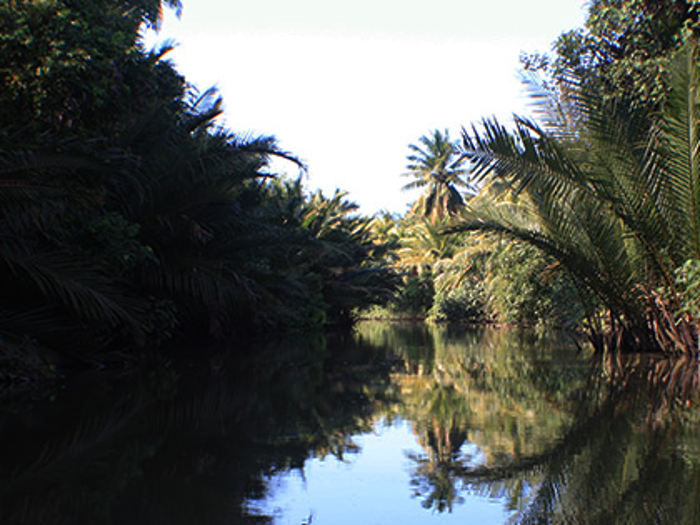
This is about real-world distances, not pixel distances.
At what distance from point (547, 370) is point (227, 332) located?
9988mm

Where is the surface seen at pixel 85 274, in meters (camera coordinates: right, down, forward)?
(-2.82, 0.14, 10.09)

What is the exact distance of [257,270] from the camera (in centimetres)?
1694

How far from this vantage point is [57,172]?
9604 mm

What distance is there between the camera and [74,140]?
997 cm

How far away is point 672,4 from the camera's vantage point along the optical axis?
510 inches

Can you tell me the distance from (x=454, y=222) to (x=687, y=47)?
4758 millimetres

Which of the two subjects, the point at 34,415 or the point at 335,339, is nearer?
the point at 34,415

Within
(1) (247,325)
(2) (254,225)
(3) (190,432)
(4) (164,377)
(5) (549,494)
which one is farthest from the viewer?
(1) (247,325)

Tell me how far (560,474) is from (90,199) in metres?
6.95

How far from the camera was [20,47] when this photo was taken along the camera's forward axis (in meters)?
10.00

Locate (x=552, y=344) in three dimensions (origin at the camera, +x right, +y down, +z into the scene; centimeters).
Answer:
(475, 191, 2092)

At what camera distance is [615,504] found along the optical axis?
3.56 meters

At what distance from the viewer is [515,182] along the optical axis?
1275 cm

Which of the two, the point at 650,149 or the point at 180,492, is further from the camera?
the point at 650,149

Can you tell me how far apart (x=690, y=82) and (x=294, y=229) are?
15.0 metres

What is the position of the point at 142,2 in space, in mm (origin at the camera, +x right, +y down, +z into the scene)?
(-5548, -6990, 25620)

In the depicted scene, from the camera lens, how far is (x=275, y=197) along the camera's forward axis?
27399 millimetres

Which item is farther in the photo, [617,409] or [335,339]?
[335,339]

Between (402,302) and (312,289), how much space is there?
26.5 metres

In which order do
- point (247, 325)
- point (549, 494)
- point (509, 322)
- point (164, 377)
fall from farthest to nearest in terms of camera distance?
1. point (509, 322)
2. point (247, 325)
3. point (164, 377)
4. point (549, 494)

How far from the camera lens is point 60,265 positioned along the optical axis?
982 centimetres

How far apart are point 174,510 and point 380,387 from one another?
6012 mm
